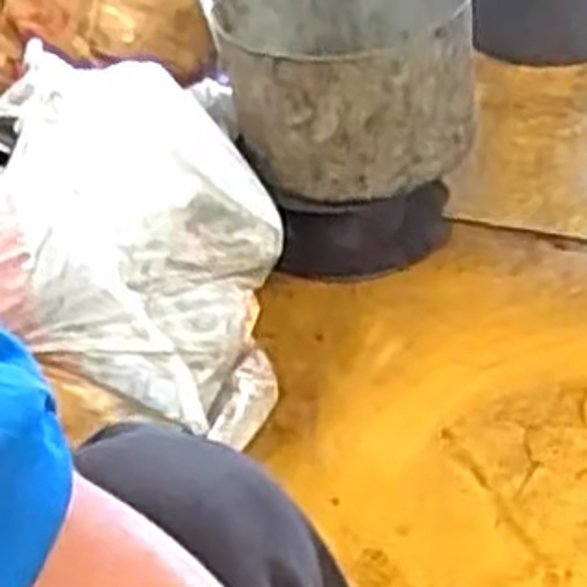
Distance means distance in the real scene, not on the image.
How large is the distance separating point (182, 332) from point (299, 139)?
0.826ft

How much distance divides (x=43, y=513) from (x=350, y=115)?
952 millimetres

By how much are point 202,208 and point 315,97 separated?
0.163 metres

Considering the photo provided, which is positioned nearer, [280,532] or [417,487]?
[280,532]

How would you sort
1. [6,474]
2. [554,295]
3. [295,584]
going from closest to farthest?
[6,474] < [295,584] < [554,295]

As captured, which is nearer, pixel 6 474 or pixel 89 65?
pixel 6 474

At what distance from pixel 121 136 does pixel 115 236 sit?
10.3cm

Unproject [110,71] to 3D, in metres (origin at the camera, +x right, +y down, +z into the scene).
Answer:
(-0.186, -0.226, 1.255)

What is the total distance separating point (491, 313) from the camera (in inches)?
52.22

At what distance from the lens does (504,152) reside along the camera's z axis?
1592mm

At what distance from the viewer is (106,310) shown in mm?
1177

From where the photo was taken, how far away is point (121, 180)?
1189 millimetres

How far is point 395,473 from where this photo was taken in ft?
3.841

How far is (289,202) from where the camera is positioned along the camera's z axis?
1352 mm

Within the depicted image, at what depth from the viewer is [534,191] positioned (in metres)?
1.513

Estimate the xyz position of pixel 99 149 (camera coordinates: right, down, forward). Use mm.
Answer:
(-188, -140, 1192)

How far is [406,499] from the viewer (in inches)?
44.82

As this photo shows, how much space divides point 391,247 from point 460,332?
0.589 feet

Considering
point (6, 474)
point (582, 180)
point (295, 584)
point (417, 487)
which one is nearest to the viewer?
point (6, 474)

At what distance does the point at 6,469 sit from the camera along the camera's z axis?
1.108 feet

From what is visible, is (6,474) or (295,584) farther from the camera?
(295,584)

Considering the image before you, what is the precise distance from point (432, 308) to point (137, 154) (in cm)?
37.1

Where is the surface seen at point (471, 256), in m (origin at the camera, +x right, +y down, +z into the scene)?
(0.210, -0.044, 1.394)
